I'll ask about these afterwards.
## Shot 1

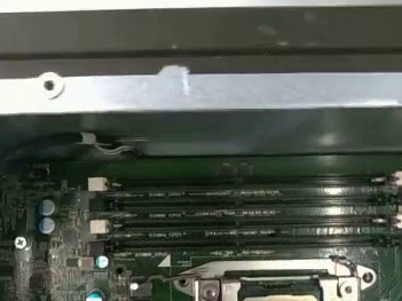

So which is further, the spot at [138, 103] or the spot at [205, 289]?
spot at [205, 289]
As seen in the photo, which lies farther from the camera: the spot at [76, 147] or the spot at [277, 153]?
spot at [277, 153]
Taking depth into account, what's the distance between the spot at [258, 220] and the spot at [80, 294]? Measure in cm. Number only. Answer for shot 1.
9.7
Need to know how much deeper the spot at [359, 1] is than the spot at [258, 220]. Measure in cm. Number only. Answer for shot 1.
4.7
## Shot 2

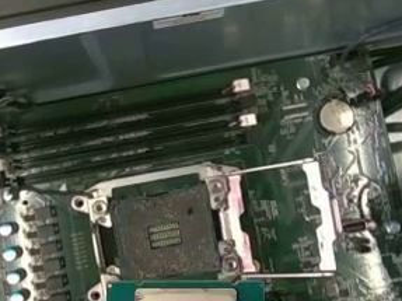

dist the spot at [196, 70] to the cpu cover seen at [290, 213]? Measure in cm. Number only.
10.2
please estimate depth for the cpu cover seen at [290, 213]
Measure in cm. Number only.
33.7
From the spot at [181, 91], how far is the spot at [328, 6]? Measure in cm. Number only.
11.1
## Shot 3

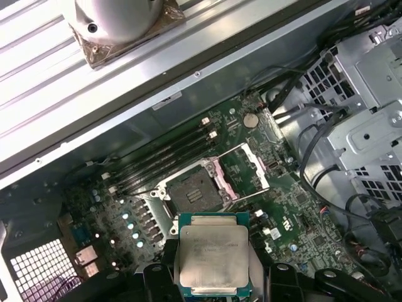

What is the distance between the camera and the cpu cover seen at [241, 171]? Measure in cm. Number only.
33.2
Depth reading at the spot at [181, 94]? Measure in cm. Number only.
23.4
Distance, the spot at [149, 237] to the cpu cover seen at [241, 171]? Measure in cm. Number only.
15.0
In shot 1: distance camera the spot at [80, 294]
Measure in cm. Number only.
21.8
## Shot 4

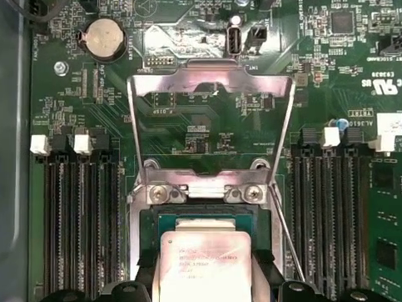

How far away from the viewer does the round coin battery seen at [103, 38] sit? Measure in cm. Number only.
16.2
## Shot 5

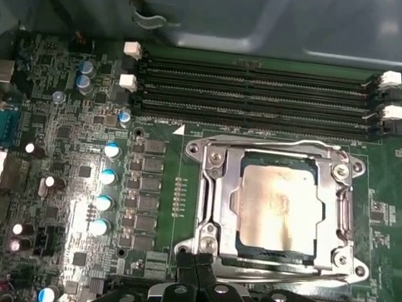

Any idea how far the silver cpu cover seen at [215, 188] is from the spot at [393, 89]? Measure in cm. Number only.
11.2
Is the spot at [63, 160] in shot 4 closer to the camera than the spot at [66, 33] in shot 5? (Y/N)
Y
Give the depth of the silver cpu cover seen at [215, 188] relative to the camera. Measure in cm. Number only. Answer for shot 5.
17.9
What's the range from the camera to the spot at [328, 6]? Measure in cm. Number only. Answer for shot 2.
25.3
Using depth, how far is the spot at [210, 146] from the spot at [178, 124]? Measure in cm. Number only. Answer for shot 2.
2.3
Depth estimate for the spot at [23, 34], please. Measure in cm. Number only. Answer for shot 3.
37.7
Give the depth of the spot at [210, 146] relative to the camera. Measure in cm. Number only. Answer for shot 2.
33.4
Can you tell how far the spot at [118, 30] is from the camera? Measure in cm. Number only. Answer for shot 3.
33.9
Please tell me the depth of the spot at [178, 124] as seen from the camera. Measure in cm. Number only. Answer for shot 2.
33.5
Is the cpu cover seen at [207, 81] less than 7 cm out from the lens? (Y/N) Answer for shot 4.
N
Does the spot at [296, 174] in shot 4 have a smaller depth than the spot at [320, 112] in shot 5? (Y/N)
Y
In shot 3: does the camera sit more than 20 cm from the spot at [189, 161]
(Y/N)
Y
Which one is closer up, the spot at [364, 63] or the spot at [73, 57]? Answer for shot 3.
spot at [364, 63]
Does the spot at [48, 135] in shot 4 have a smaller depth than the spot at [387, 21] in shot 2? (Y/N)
Y
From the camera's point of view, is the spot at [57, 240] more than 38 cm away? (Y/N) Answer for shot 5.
N
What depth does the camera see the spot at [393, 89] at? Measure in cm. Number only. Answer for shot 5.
18.7
